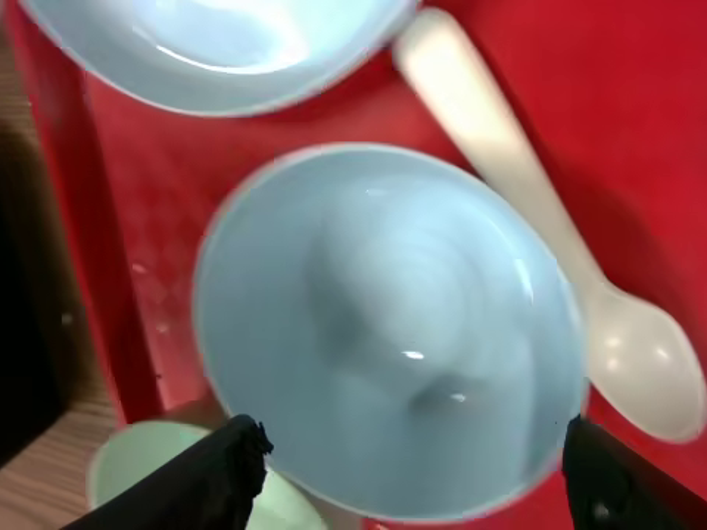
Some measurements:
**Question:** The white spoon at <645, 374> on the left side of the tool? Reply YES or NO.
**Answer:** NO

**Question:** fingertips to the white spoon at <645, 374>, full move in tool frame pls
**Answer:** right by 0.076 m, down by 0.026 m, forward by 0.054 m

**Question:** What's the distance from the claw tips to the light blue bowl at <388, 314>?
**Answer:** 0.078 m

